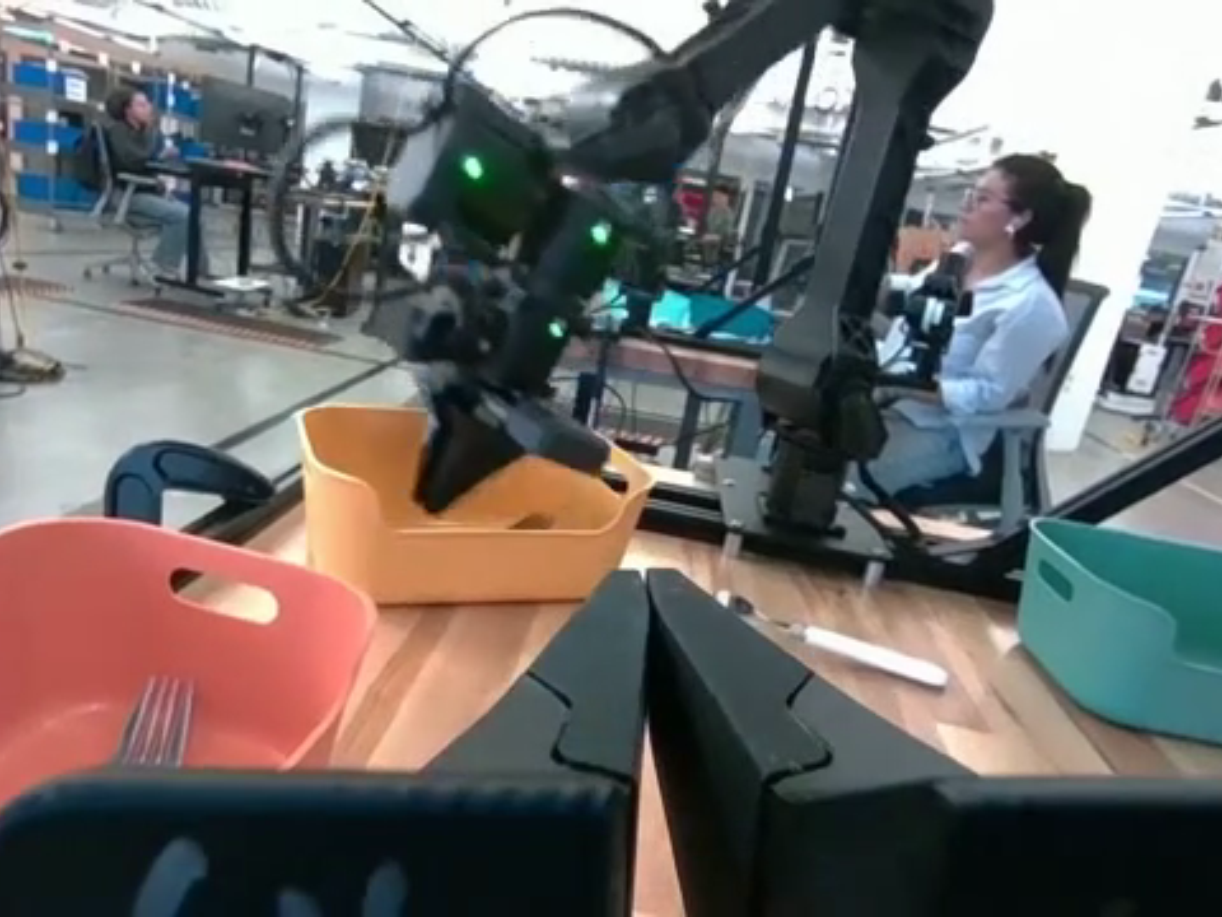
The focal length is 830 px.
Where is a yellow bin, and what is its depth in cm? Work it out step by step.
Position in the image: (528, 543)
Endpoints: (306, 504), (642, 504)
Size in pixels = 642 − 306 = 336 px
Real size ≈ 19.5 cm
Distance from the camera = focal length × real size ÷ size in pixels = 830 × 19.5 ÷ 336 = 48.2 cm
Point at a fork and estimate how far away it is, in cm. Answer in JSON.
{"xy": [154, 739], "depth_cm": 30.4}
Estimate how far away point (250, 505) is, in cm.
51.3
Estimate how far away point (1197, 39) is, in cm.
419.1
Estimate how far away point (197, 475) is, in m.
0.51
